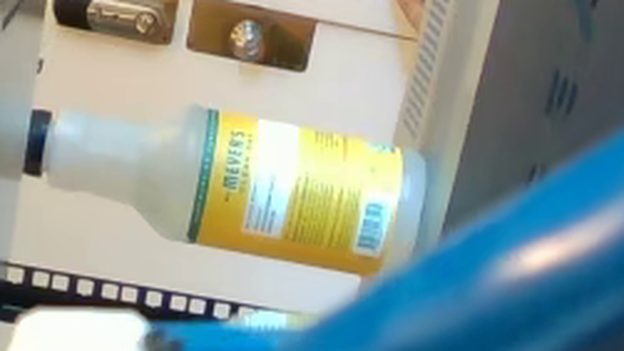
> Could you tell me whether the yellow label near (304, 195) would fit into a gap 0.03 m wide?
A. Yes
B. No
B
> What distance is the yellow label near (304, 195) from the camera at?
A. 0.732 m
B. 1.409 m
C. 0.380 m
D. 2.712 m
A
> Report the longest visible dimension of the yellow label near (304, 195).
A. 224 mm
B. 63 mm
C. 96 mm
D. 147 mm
C
